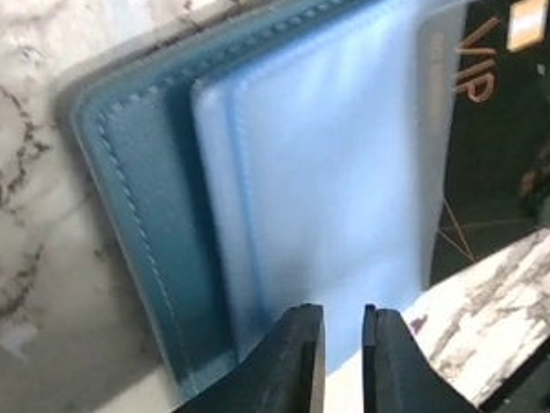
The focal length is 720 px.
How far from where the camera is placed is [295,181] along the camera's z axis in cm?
12.9

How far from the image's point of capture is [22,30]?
0.097m

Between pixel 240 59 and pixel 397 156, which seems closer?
pixel 240 59

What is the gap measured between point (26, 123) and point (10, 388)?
47 millimetres

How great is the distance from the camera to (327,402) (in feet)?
0.663

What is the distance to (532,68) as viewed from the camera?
153 millimetres

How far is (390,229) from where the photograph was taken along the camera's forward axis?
0.159 m

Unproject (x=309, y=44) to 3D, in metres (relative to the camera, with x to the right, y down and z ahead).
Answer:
(0.006, -0.026, 0.116)

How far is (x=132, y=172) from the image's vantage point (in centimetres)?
11.3

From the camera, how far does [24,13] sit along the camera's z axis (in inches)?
3.79

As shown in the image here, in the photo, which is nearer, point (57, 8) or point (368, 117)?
point (57, 8)

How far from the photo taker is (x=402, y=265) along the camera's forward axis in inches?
6.74

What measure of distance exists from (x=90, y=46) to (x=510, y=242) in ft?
0.430

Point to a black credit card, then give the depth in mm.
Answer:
[518, 81], 153 mm

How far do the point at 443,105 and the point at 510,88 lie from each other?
0.020 metres

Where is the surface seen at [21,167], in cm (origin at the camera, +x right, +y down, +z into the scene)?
(-3.5, -0.5, 10.6)

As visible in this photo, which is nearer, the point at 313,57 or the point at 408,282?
the point at 313,57
